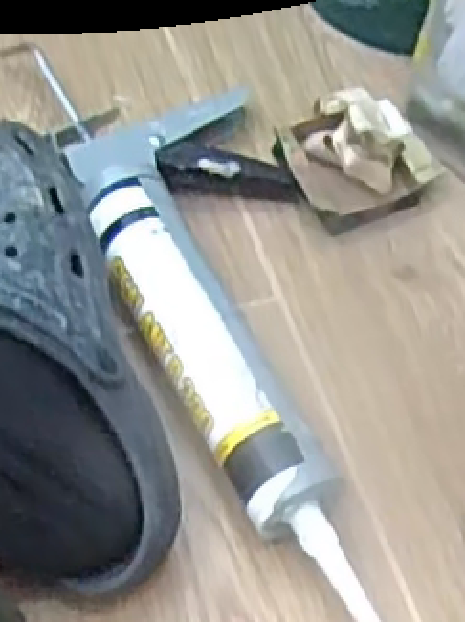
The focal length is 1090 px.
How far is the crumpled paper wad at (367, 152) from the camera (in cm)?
69.7
